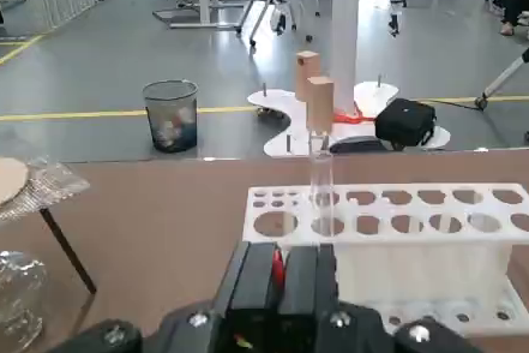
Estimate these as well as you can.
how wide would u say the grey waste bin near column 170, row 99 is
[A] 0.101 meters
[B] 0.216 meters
B
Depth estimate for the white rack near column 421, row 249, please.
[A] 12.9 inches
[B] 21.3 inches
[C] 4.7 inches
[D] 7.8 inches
A
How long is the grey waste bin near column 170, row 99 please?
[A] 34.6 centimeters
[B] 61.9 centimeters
A
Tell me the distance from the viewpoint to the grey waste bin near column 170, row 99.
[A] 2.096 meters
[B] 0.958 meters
A
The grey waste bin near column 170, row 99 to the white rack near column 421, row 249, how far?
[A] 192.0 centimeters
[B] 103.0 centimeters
A
